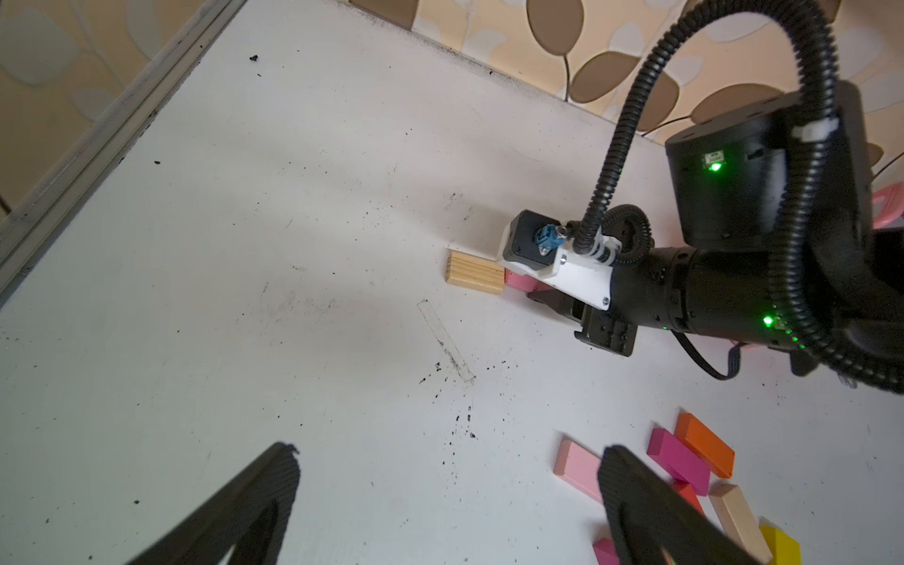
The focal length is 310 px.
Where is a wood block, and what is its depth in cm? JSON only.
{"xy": [475, 273], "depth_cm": 32.2}
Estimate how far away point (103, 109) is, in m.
0.320
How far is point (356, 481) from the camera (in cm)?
23.9
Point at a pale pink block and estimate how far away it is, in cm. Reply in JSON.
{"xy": [576, 464], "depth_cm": 27.8}
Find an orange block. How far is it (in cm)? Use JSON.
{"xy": [692, 432], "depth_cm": 32.7}
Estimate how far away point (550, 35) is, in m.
0.477
